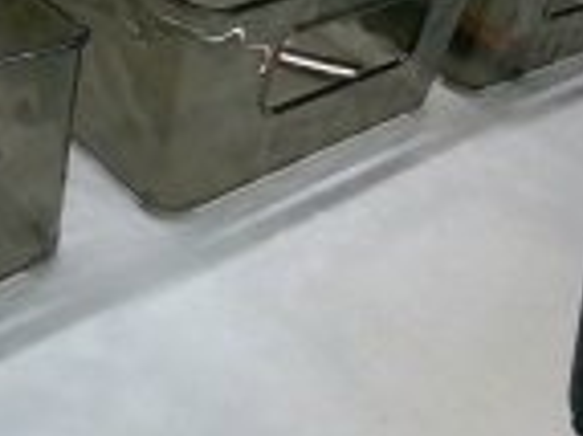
estimated depth of the point at <548, 332> (inches) = 11.5
the point at <144, 429> camera range (inches) = 8.8
estimated depth of the point at <389, 169> (inches) = 13.5
the point at <548, 26> or the point at <46, 393> farther away = point at <548, 26>
the point at <50, 238> depth (from camera) (inches) = 10.0
the point at <116, 250> depth (inches) = 10.6
measured distance the point at <548, 332> to the point at <548, 26> (inches) = 6.7
